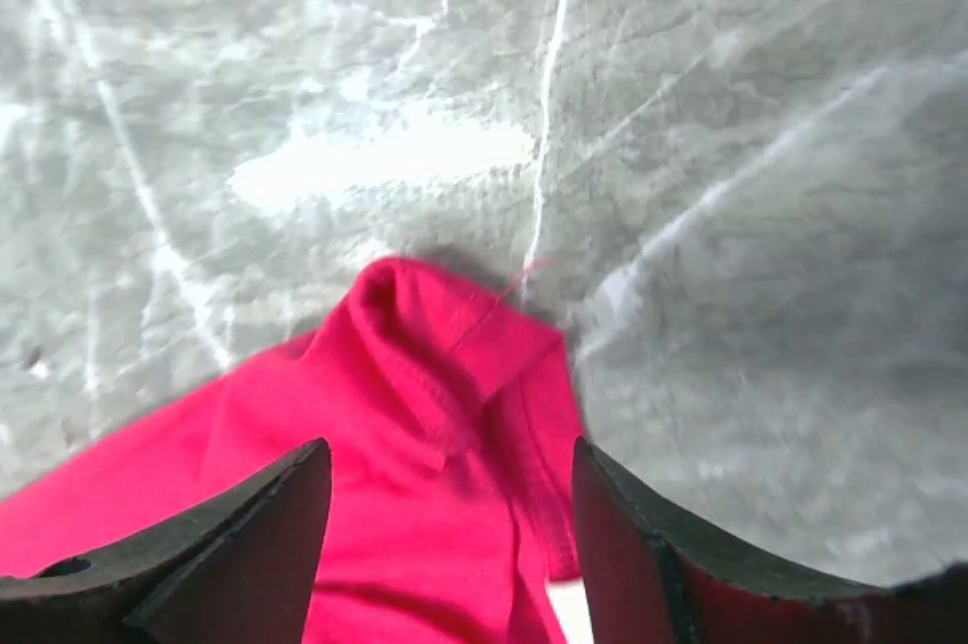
Sliding the collar over to the white label would move it in the image in this vertical direction: down.
The correct sideways move for the gripper to line up with the white label is to the right.
